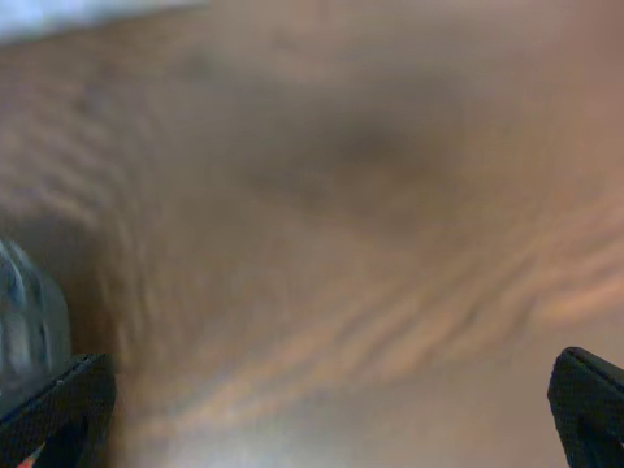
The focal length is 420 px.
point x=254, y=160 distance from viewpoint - 33.1 centimeters.
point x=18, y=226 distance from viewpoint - 32.5 centimeters.
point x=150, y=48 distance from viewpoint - 36.6 centimeters.
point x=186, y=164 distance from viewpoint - 33.3 centimeters.
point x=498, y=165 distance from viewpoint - 31.9 centimeters.
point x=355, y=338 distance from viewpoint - 28.9 centimeters.
